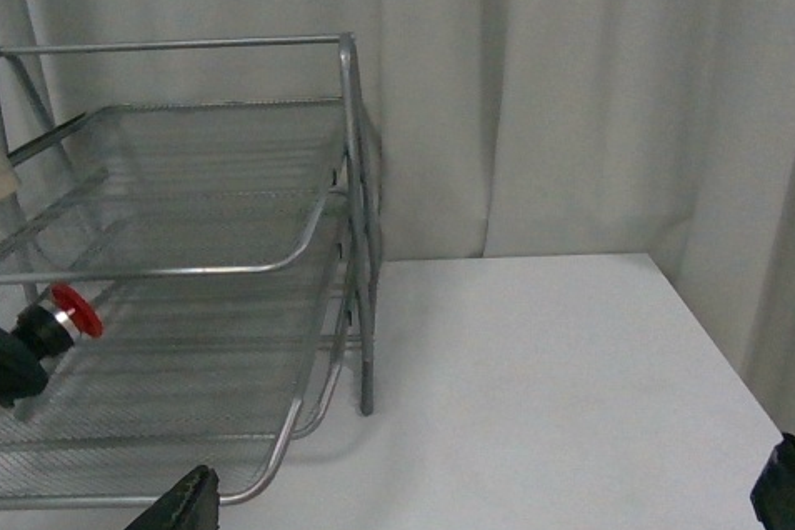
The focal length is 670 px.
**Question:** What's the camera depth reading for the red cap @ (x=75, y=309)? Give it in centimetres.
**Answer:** 39.4

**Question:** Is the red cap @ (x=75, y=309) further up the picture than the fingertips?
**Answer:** yes

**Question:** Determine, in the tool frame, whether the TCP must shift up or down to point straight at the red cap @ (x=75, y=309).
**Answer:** down

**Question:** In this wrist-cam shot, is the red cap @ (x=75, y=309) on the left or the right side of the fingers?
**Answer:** left

